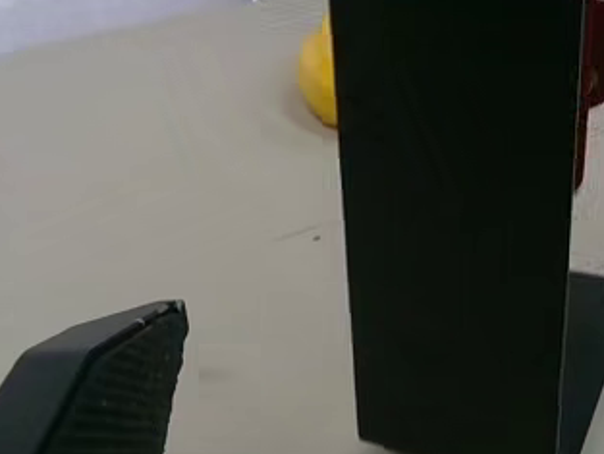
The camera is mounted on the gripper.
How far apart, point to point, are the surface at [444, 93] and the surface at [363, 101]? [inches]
0.7 in
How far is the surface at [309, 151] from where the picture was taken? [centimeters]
39.4 cm
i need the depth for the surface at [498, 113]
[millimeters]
138 mm
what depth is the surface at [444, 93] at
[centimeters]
14.1 cm
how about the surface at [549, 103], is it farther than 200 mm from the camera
nope
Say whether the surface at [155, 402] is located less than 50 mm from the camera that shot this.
nope
